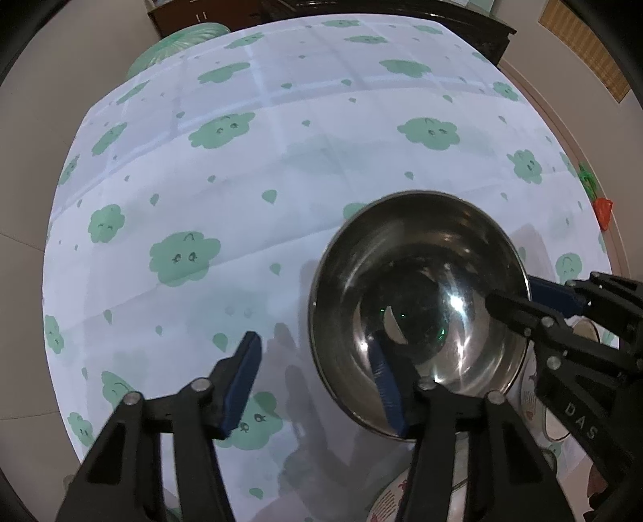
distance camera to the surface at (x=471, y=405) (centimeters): 6.4
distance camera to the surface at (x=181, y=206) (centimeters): 18.2
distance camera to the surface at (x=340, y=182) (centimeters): 18.0
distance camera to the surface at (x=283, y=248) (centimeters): 17.1
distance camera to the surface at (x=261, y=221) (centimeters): 17.6
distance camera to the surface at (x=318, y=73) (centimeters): 21.1
